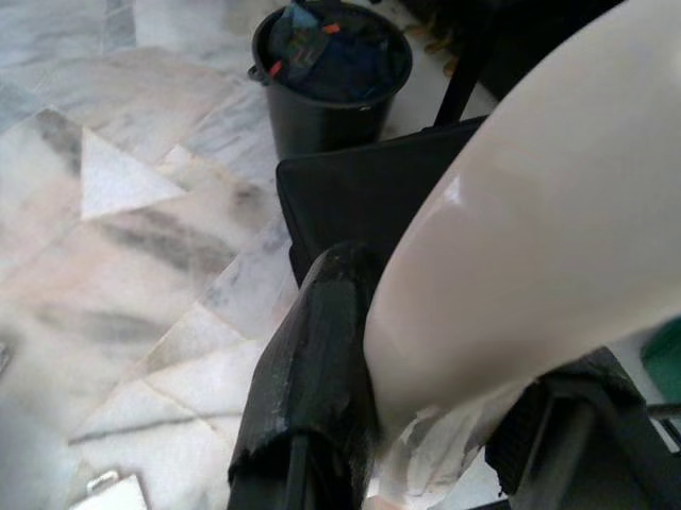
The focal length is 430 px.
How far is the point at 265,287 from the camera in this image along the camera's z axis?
84.3 cm

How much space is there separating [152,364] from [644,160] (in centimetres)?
82.2

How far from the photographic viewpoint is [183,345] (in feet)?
2.56

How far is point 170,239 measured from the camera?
87.7 cm

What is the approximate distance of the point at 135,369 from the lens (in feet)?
2.48

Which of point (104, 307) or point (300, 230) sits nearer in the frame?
point (300, 230)

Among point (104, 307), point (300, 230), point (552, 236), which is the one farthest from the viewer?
point (104, 307)

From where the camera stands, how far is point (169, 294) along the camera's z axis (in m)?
0.82

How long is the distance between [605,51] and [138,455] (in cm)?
81.1

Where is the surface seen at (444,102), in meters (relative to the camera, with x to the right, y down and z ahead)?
(0.199, -0.285, 0.836)

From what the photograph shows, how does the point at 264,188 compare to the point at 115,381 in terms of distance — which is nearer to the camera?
the point at 115,381

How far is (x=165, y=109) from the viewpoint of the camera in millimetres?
1033

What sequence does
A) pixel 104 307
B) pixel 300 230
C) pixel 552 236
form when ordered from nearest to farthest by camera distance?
1. pixel 552 236
2. pixel 300 230
3. pixel 104 307

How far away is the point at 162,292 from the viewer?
2.703 feet

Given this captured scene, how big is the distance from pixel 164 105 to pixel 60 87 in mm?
257

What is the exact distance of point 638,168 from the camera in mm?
66

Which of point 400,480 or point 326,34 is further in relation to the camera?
point 326,34

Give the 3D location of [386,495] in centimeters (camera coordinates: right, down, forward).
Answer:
(0.9, 4.8, 8.4)

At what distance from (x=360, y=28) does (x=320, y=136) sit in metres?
0.21

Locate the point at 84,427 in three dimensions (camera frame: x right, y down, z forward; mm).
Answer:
(-421, 293, 707)

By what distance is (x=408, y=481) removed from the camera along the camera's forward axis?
3.12 inches

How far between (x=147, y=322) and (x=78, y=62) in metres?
0.74

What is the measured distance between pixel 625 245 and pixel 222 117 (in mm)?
1068
